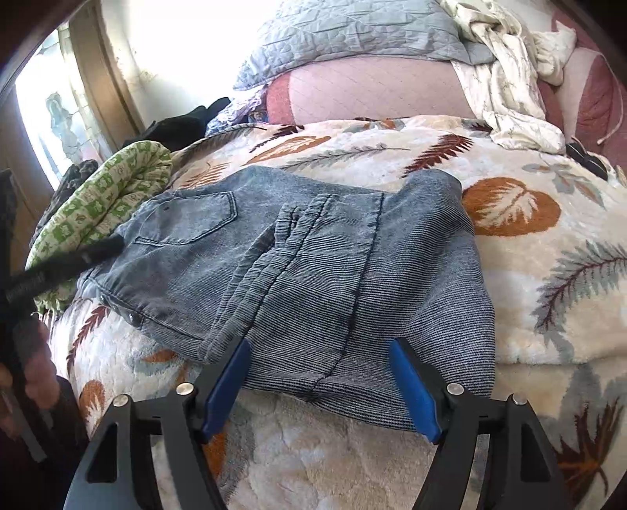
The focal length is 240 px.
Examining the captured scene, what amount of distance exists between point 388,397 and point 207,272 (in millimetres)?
165

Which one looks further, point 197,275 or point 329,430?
point 197,275

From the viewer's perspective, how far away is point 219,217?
240mm

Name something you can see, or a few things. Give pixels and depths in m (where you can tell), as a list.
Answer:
- pants [298,267]: 0.155 m
- bed [529,275]

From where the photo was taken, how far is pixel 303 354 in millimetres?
121

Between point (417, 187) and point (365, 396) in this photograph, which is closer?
point (365, 396)

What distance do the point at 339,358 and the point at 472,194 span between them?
22.0 centimetres

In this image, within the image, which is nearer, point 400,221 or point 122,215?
point 400,221

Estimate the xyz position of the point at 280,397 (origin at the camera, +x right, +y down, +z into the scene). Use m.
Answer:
(-0.021, 0.068, 0.121)

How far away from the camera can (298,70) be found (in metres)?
0.45

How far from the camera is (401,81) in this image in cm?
37.5

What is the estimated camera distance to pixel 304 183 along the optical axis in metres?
0.23

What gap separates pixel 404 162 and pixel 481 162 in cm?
11.4

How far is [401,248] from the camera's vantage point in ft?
0.45

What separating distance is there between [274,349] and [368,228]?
0.10m

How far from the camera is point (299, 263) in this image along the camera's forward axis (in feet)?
0.52

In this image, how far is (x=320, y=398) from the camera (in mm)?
108

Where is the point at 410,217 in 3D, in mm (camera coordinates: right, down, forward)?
(60, -38, 143)
